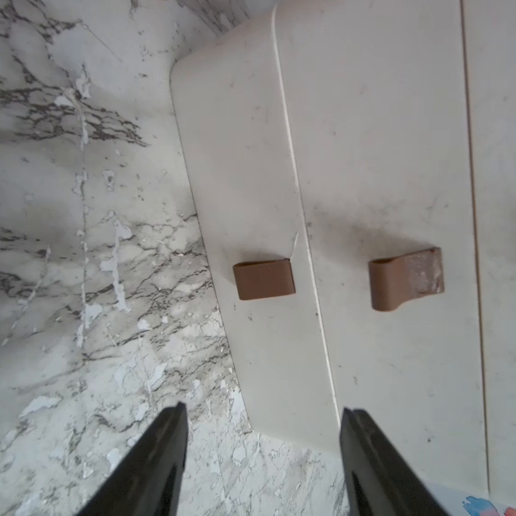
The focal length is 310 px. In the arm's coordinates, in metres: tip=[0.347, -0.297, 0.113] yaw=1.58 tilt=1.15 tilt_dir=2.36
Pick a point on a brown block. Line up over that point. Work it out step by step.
Brown block: pixel (263, 280)
Spot straight below the gripper: (95, 389)
Offset right in the image: about 0.068 m
Offset up in the image: about 0.051 m
Image right, in the arm's axes = (cos(yaw), sin(yaw)) = (cos(1.58), sin(1.58)) = (-0.009, 1.000)
Image up, in the arm's axes = (-sin(yaw), cos(yaw)) = (-1.000, -0.009)
Move = offset right * image right + offset up * image up = 0.068 * (-0.009, 1.000) + 0.051 * (-1.000, -0.009) = (-0.052, 0.068) m
New position = tip + move = (0.347, -0.297) + (-0.052, 0.068) = (0.295, -0.229) m
Length of the move = sqrt((-0.052)^2 + 0.068^2) = 0.086 m
Lined up before moving (within 0.02 m)? 0.086 >= 0.02, so no
